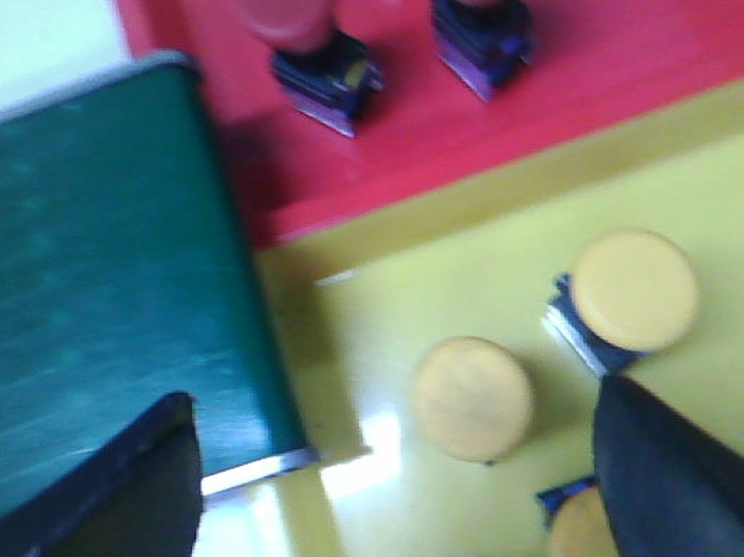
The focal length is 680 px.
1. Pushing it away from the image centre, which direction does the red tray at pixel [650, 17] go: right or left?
right
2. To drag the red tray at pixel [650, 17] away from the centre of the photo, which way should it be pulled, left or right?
right
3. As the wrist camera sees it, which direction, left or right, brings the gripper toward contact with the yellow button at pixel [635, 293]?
right
